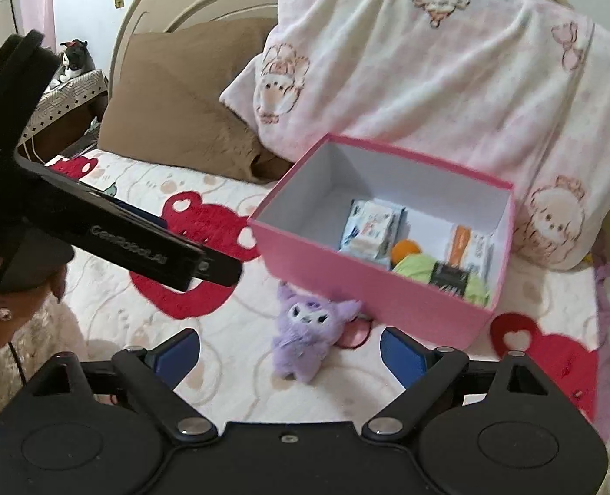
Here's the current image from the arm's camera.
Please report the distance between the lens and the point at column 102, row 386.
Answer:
7.3 centimeters
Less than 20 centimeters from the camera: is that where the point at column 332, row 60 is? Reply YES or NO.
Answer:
NO
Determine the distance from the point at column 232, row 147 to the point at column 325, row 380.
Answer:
43.0 centimeters
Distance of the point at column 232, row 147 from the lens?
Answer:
56.4 centimeters
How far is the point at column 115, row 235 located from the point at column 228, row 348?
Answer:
27.1 centimeters
